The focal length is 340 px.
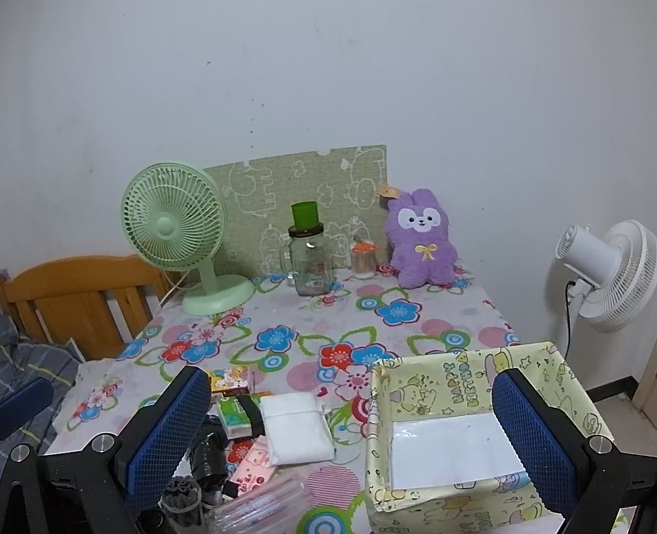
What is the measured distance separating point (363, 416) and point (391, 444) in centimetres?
6.7

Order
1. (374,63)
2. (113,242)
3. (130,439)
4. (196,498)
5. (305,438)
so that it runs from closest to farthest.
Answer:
(130,439) → (196,498) → (305,438) → (374,63) → (113,242)

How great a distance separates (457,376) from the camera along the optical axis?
1.036 ft

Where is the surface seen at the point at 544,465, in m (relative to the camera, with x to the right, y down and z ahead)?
(0.056, 0.052, 0.065)

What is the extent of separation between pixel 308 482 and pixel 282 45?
802 mm

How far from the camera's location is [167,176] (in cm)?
54.8

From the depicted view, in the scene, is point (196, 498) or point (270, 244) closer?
point (196, 498)

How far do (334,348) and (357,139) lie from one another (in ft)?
1.51

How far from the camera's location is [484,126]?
68.7 centimetres

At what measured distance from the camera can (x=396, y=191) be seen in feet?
2.44

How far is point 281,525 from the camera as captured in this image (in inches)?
9.91

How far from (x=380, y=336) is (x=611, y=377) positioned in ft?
3.80

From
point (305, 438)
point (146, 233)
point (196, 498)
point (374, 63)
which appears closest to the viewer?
point (196, 498)

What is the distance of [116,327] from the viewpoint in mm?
931

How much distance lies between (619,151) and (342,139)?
2.573ft

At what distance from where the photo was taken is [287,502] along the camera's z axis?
0.27m

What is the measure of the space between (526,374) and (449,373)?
9.1 cm

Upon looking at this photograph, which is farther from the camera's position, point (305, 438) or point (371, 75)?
point (371, 75)

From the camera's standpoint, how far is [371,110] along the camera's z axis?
2.282 feet

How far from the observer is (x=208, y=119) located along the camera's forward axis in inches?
28.15

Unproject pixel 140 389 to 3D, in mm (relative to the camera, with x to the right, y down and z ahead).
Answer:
(-307, 195, 465)

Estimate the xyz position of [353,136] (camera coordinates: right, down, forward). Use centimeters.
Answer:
(5.2, -29.1, 72.0)

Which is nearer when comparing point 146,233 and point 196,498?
point 196,498
